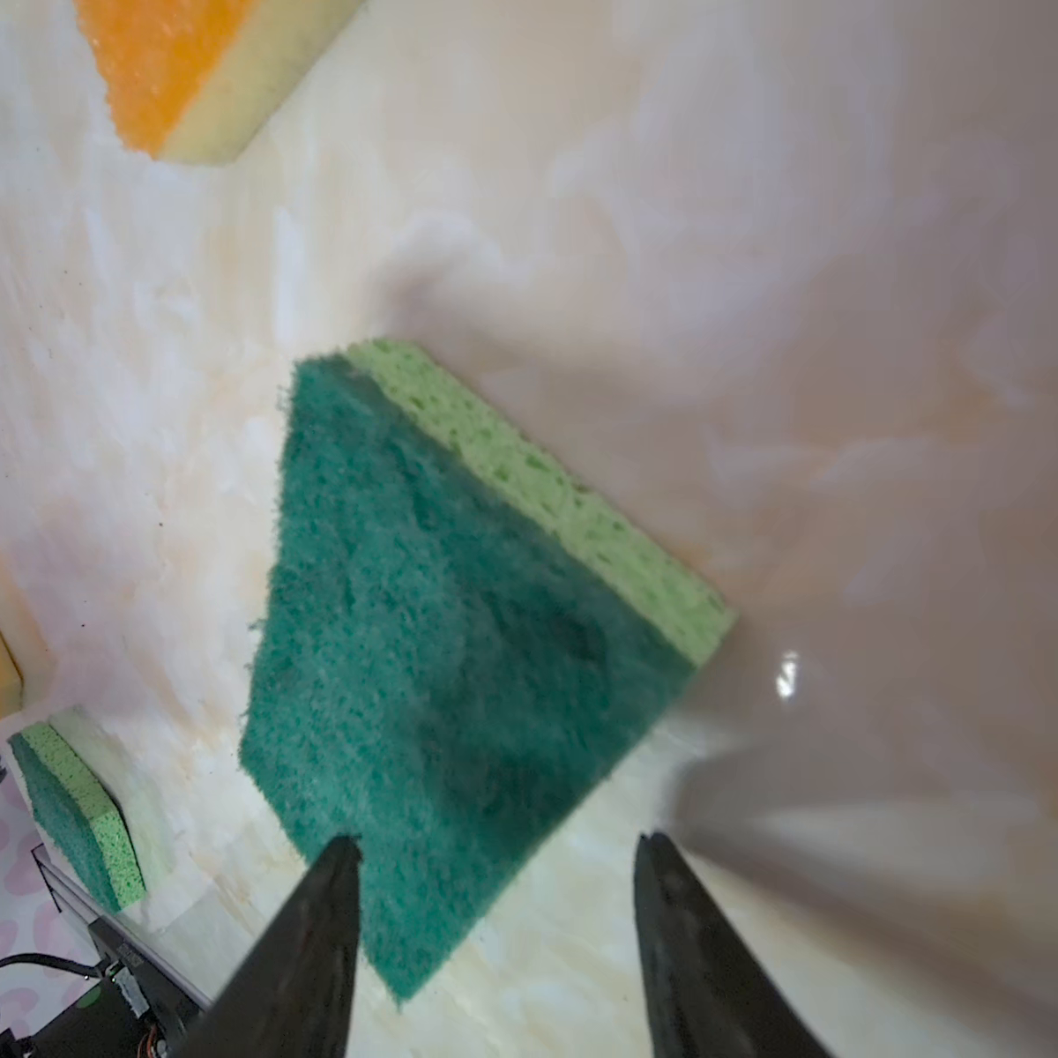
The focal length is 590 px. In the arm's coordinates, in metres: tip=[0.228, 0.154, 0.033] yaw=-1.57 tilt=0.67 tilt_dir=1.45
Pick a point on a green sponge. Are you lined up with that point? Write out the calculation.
Green sponge: at (78, 817)
Going straight down, the gripper lands at: (498, 857)
Offset right in the image ≈ -0.293 m
Offset up in the image ≈ -0.183 m, after correcting for the viewing angle (in raw pixels, the point is above the landing spot)
Image right, in the arm's axes = (cos(yaw), sin(yaw)) = (cos(-1.57), sin(-1.57)) = (0.001, -1.000)
Image up, in the arm's axes = (-sin(yaw), cos(yaw)) = (1.000, 0.001)
Move = offset right × image right + offset up × image up = -0.293 × (0.001, -1.000) + (-0.183) × (1.000, 0.001) = (-0.183, 0.293) m
Target = tip + move = (0.228, 0.154) + (-0.183, 0.293) = (0.045, 0.447) m
Distance to move = √((-0.183)² + 0.293²) = 0.345 m
Lined up (within 0.02 m)? 0.345 ≥ 0.02, so no
